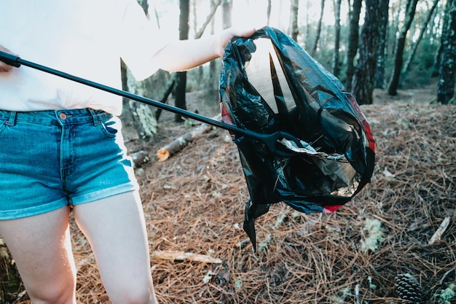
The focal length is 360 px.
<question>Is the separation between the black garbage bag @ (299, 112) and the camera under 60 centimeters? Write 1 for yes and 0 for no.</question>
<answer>0</answer>
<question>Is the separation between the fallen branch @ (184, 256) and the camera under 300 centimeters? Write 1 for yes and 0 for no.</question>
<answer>1</answer>
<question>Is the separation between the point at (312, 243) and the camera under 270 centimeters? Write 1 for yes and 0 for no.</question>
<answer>1</answer>
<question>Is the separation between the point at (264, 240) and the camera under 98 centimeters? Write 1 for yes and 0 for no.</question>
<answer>0</answer>
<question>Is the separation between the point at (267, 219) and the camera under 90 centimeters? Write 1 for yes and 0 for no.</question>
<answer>0</answer>
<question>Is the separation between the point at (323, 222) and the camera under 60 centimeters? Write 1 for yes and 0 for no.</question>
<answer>0</answer>
